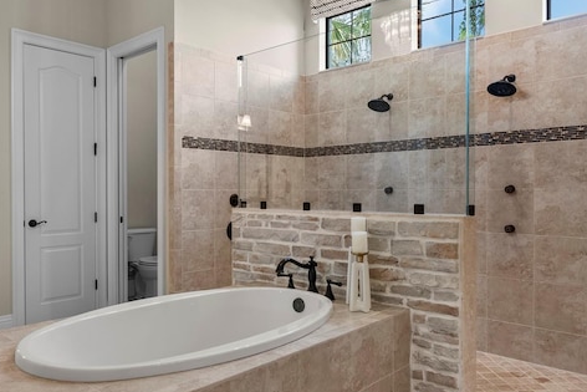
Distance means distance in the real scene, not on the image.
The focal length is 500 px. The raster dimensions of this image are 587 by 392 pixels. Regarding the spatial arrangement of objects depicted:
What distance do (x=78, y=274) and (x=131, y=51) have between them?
1789mm

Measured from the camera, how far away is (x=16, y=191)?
3.61 metres

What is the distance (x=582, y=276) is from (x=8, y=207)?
3818mm

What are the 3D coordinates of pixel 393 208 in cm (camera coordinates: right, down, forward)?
(50, 6, 251)

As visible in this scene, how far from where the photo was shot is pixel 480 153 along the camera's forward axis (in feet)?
10.9

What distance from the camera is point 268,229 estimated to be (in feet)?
9.57

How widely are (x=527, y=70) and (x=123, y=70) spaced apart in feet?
9.91

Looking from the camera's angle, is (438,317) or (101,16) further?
(101,16)

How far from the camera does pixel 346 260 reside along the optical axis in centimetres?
254

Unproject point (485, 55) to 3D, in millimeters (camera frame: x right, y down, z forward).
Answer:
(1247, -913, 3274)

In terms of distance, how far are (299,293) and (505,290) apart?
153cm

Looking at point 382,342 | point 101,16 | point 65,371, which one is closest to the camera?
point 65,371

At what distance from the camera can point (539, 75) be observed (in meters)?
3.07

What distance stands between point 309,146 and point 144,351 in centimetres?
148

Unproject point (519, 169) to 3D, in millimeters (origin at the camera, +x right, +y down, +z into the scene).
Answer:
(1415, -164, 3158)

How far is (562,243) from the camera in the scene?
300 centimetres

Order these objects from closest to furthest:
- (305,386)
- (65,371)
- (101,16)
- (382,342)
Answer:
(65,371) < (305,386) < (382,342) < (101,16)

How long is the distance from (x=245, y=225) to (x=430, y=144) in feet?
3.97

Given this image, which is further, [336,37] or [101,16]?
[101,16]

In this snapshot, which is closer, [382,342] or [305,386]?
[305,386]

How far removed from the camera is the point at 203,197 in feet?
11.4

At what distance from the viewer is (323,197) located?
2853 mm

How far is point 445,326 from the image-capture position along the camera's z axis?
2.23 metres
